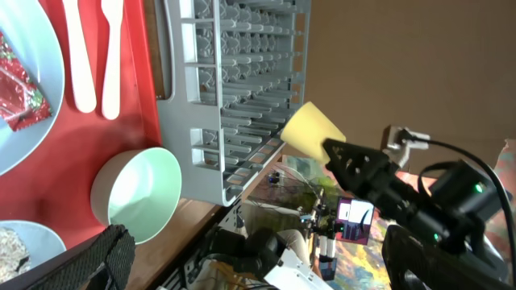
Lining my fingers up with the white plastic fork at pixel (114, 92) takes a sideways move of 16 centimeters left.
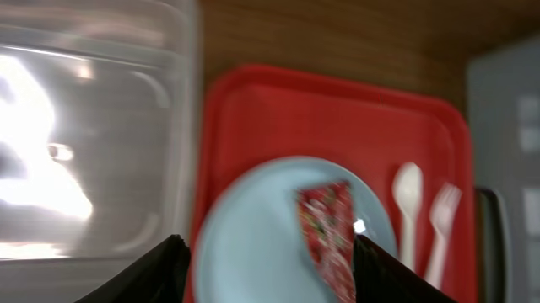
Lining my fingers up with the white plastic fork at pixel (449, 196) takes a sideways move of 20 centimeters right.
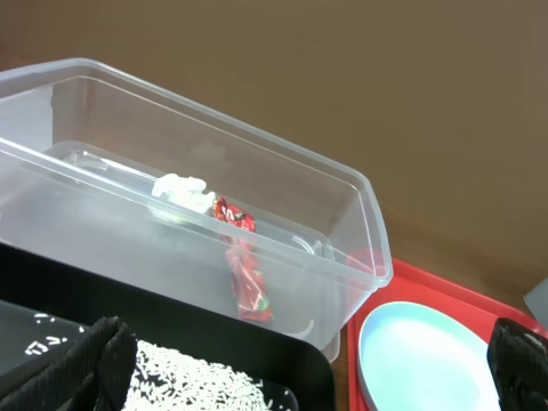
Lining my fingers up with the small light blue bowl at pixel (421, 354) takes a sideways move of 11 centimeters right.
